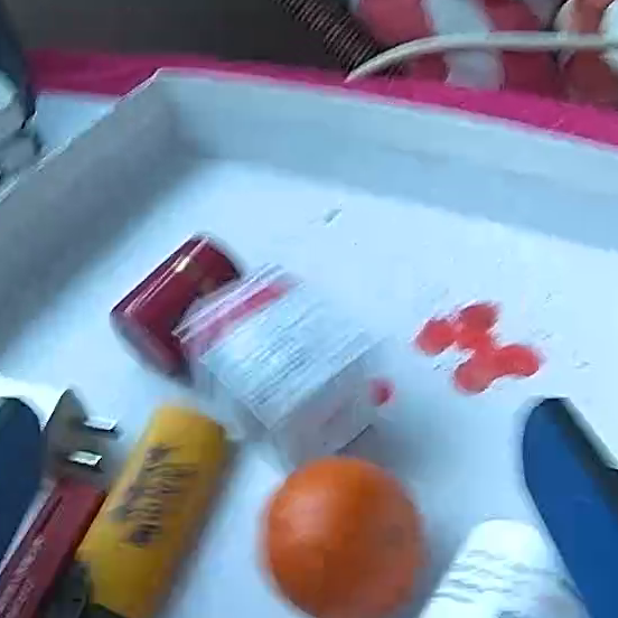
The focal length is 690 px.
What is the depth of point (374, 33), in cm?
37.4
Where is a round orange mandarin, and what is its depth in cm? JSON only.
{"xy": [345, 541], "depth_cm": 13.0}
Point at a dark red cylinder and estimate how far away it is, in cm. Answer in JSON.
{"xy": [171, 303], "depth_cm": 21.5}
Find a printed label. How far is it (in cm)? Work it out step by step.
Pixel: (289, 359)
Edge pixels: (228, 390), (314, 297)
Span in pixels = √((314 − 228)² + (390 − 297)²) = 127 px
True span ≈ 3.5 cm
Depth = focal length × true span ÷ span in pixels = 690 × 3.5 ÷ 127 = 19.0 cm
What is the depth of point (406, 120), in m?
0.26
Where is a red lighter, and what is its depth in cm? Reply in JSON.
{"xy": [31, 589], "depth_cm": 15.5}
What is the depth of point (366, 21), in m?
0.38
